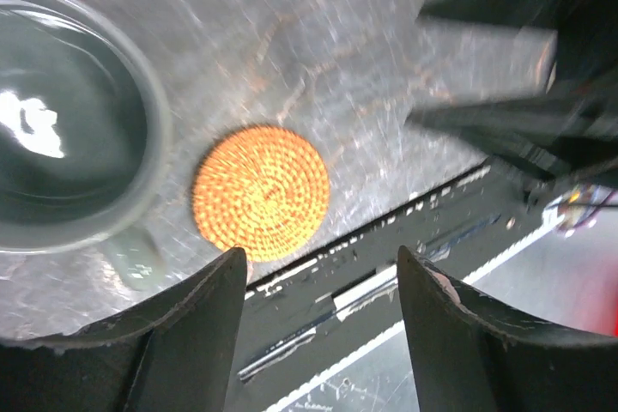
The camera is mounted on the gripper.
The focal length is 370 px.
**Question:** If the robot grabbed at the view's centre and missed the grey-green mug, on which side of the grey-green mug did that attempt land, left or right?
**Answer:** Right.

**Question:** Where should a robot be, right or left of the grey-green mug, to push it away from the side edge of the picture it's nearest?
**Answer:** Left.

